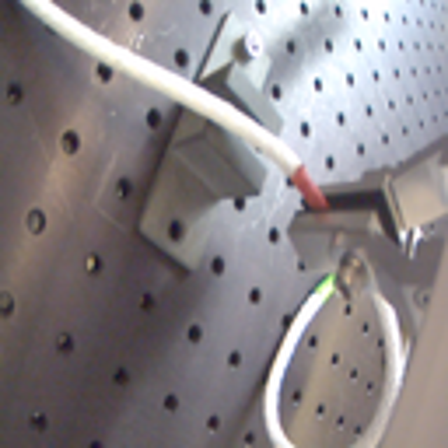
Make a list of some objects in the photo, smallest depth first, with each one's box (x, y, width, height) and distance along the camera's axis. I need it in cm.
1. white cable: [21, 0, 280, 175]; 11.4 cm
2. gray metal bracket: [140, 14, 144, 256]; 13.7 cm

